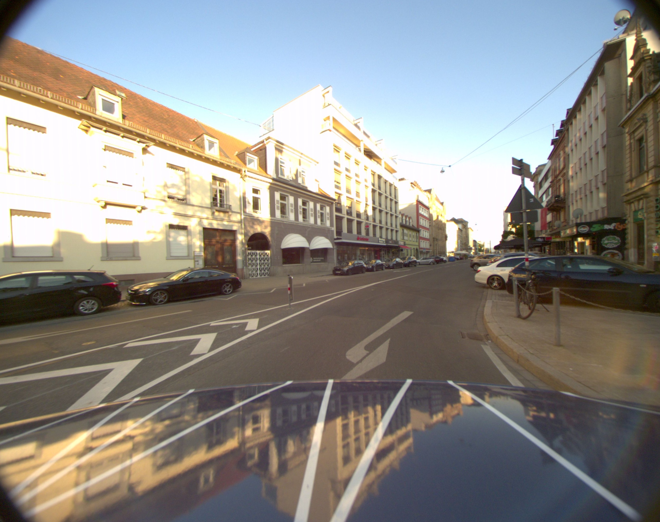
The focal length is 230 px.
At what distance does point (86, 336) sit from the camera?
569 centimetres

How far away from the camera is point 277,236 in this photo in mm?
20264

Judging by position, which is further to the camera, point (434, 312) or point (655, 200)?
point (655, 200)

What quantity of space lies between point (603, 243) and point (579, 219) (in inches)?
135

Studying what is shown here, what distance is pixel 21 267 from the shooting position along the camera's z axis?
9264mm

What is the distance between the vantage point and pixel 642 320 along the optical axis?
5.19 meters

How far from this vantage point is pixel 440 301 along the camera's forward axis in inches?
342

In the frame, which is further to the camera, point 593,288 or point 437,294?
point 437,294

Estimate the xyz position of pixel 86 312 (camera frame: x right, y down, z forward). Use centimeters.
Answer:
(-797, 159, 754)

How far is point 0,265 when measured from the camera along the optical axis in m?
8.85

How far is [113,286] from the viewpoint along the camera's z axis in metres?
8.27

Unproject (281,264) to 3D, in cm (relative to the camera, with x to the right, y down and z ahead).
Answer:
(-444, 11, 2060)

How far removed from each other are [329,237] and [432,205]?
56589 mm

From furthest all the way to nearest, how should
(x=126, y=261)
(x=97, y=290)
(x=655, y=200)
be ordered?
(x=655, y=200)
(x=126, y=261)
(x=97, y=290)

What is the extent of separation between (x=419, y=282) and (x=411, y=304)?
7246 mm

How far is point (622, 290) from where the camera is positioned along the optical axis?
216 inches

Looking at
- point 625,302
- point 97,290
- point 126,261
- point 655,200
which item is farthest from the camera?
point 655,200

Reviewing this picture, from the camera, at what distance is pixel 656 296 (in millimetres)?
5272

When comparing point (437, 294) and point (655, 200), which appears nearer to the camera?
point (437, 294)

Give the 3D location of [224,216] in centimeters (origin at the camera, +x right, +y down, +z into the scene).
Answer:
(-752, -333, 1630)

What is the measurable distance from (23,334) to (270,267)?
1425 cm

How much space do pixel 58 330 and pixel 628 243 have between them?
2914cm

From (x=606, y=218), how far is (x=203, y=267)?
29113 mm
